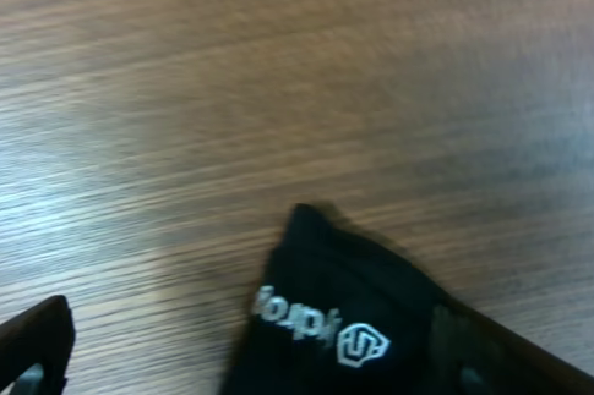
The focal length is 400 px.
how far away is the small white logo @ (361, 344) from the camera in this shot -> ~134mm
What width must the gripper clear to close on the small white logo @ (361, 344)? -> ~16mm
